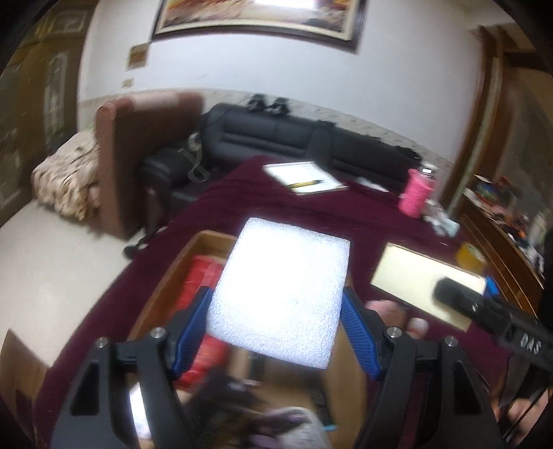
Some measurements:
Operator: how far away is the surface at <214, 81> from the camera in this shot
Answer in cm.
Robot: 143.6 centimeters
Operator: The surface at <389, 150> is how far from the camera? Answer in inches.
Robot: 55.2 inches
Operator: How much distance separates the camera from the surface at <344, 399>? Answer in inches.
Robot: 6.1 inches
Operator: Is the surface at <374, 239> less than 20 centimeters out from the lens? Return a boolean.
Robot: false
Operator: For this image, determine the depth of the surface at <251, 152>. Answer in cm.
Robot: 139.9 centimeters
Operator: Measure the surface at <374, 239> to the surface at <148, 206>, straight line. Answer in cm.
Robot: 131.1 centimeters
